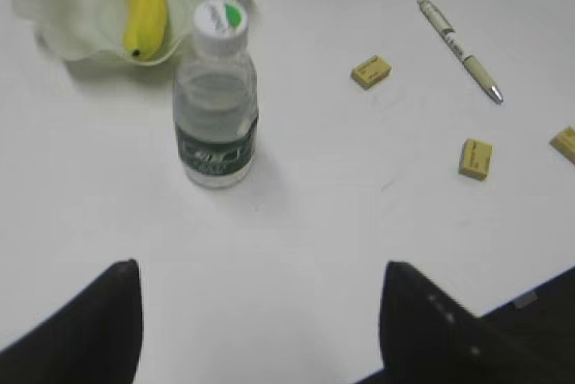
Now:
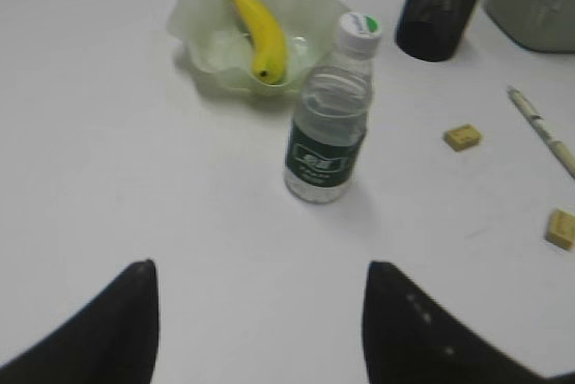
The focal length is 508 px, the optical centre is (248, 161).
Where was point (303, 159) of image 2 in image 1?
[194, 155]
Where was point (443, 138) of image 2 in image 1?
[351, 76]
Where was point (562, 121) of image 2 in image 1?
[474, 28]
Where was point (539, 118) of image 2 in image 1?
[451, 31]
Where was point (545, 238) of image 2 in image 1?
[459, 172]
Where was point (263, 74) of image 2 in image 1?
[136, 53]
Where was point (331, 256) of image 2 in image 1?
[244, 248]
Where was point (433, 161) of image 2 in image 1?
[342, 107]
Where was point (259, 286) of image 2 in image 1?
[172, 302]
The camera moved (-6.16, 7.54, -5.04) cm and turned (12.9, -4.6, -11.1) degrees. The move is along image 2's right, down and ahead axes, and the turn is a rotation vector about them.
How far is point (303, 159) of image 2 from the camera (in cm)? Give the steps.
Same point in image 1: (194, 155)
Lens distortion: small
With the camera's turn undone = (194, 155) rotated by (-12.9, 4.6, 11.1) degrees = (225, 263)
Shift in y = 263 - 159 = 104 px
Pixels from centre = 263 - 161 = 102 px
Depth = (focal length * move down - pixels from centre * move ahead) / shift = (508 * 7.54 - 102 * (-5.04)) / 104 = (3830.32 - (-514.08)) / 104 = 4344.4 / 104 = 41.8 cm
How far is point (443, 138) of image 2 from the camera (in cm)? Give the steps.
Same point in image 1: (351, 76)
Lens distortion: small
With the camera's turn undone = (351, 76) rotated by (-12.9, 4.6, 11.1) degrees = (397, 216)
Shift in y = 216 - 138 = 78 px
Pixels from centre = 216 - 161 = 55 px
Depth = (focal length * move down - pixels from centre * move ahead) / shift = (508 * 7.54 - 55 * (-5.04)) / 78 = (3830.32 - (-277.2)) / 78 = 4107.52 / 78 = 52.7 cm
